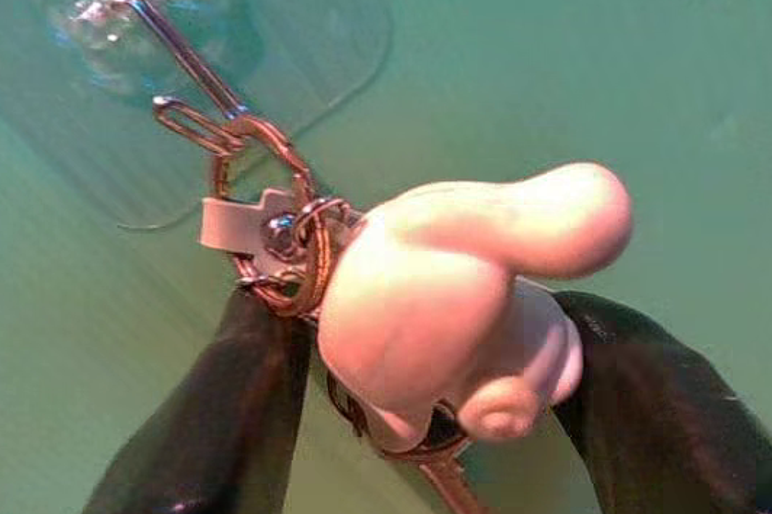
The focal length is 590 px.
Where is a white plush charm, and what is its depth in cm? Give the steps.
Pixel: (431, 317)
Edges: (461, 183), (498, 439)
Size in pixels = sqrt((498 - 461)^2 + (439 - 183)^2) = 259 px
Actual size: about 3.5 cm
Depth = focal length * actual size / size in pixels = 590 * 3.5 / 259 = 8.0 cm
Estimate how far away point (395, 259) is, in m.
0.074
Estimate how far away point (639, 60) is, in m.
0.097
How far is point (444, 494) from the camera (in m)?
0.115
